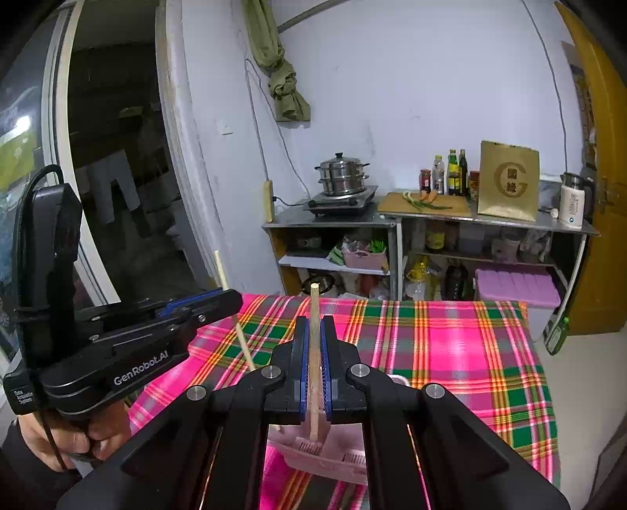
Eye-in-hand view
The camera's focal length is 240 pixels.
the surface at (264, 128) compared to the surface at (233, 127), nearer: The surface at (233, 127)
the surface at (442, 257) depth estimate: 1.34 m
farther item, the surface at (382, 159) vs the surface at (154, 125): The surface at (154, 125)
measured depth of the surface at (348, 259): 1.25 m
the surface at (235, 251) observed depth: 1.22 m
